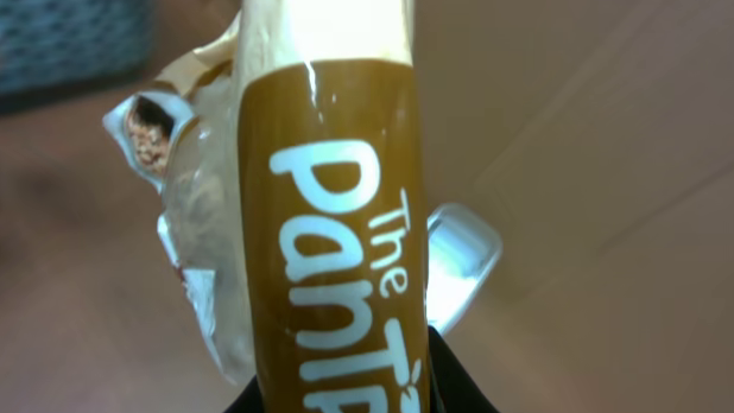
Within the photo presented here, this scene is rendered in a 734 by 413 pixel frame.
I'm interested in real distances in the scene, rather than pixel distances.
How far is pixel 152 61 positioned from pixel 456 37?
396 millimetres

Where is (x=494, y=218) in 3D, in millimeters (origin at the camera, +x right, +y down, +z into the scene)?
(162, 16, 489)

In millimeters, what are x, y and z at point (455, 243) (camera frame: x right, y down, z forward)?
(96, 40, 417)

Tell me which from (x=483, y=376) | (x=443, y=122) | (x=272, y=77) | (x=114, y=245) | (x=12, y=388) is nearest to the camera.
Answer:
(x=272, y=77)

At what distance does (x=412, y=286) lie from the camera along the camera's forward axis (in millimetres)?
69

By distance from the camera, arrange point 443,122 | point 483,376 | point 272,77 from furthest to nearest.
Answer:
1. point 443,122
2. point 483,376
3. point 272,77

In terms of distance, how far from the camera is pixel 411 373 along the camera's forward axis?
0.221ft

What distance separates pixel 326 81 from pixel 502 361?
46.0cm

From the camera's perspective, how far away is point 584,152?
0.375m

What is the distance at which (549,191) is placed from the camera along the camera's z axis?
0.419 metres

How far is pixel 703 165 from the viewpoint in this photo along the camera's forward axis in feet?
1.022

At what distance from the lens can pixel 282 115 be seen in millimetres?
62

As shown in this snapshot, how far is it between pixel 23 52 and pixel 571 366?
0.687m

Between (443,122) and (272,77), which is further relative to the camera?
(443,122)

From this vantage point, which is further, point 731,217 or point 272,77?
point 731,217

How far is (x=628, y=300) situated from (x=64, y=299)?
558 millimetres

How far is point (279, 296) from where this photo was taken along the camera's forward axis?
0.211ft

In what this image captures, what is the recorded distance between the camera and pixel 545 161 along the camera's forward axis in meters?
0.407

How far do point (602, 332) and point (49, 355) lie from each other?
55.5 centimetres

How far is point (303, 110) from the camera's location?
6.2cm

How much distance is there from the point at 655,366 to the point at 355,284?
1.628 ft

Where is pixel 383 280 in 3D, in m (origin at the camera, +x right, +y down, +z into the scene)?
(0.003, 0.012, 0.064)

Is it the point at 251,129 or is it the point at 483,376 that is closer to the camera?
the point at 251,129
